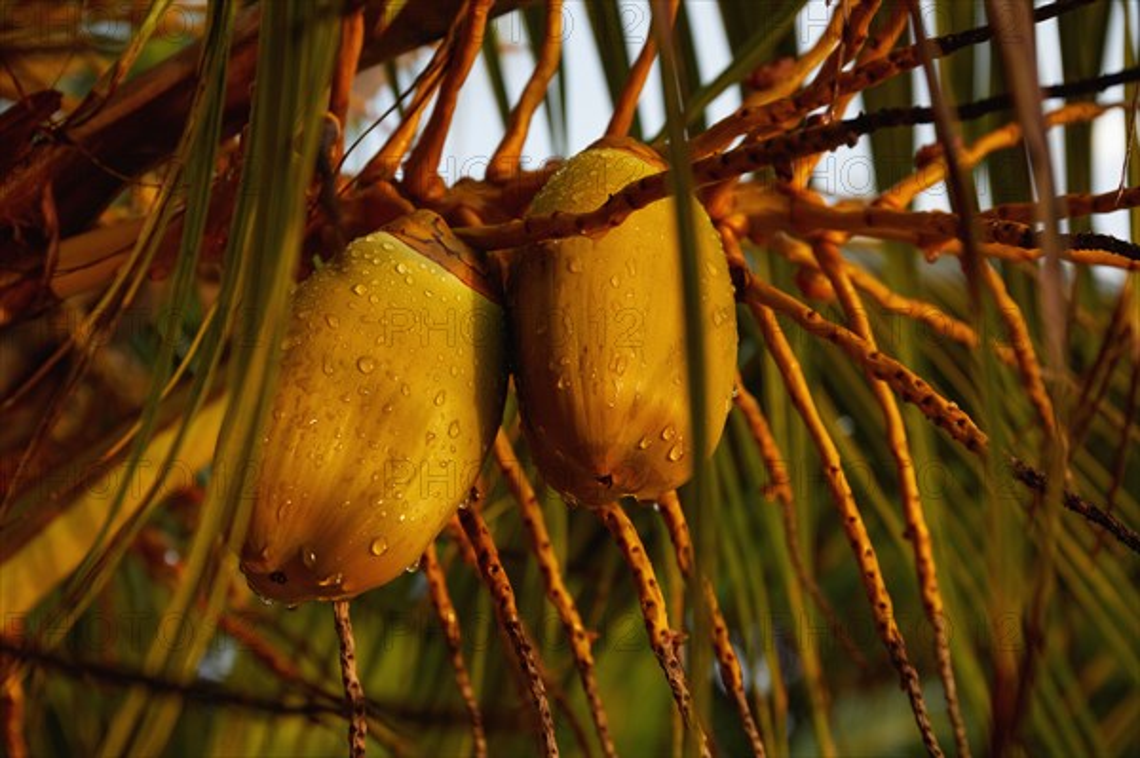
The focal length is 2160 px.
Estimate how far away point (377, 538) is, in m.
1.17
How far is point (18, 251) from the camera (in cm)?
144.7
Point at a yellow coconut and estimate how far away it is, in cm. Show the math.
Location: (375, 413)
Edge pixels: (306, 599), (443, 227)
Span in pixels = √((443 - 306)² + (599 - 227)²) = 396 px
Real span ≈ 21.5 cm
Depth = focal length × real span / span in pixels = 2160 × 21.5 / 396 = 117.3 cm
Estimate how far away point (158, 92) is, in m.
1.47
